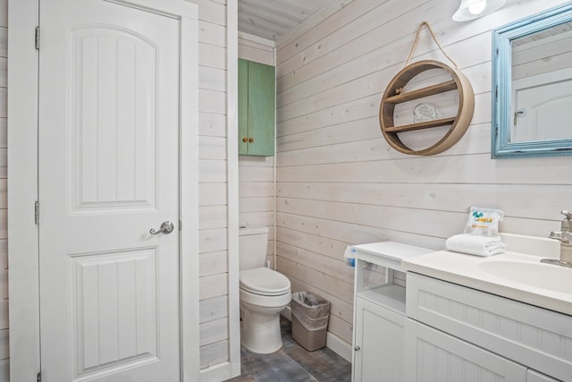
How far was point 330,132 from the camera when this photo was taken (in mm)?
2400

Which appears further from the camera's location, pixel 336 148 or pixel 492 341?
pixel 336 148

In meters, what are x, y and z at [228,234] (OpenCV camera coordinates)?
(-0.35, 0.27, 2.04)

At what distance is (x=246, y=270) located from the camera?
2.62 meters

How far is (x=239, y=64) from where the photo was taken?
262 cm

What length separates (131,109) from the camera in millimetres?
1731

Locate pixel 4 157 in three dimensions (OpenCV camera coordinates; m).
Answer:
(-1.26, -0.15, 1.49)

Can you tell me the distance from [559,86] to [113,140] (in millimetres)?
1988

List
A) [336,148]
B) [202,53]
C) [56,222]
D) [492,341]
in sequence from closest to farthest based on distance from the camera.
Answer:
[492,341] < [56,222] < [202,53] < [336,148]

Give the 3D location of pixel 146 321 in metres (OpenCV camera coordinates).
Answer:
(-0.76, 0.71, 1.80)

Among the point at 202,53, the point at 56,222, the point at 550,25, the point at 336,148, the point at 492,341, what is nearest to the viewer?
the point at 492,341

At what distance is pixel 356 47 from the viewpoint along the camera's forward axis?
217 cm

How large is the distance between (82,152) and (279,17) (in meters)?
1.77

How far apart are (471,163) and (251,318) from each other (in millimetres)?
1740

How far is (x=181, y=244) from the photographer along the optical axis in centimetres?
187

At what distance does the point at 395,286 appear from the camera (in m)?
1.87

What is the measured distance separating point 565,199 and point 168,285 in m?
1.88

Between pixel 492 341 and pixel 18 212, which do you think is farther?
pixel 18 212

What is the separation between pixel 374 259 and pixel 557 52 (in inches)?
45.0

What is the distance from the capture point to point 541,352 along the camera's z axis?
0.94 metres

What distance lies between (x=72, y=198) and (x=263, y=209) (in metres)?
1.63

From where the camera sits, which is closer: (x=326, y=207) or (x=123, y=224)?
(x=123, y=224)

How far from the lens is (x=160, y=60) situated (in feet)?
5.88
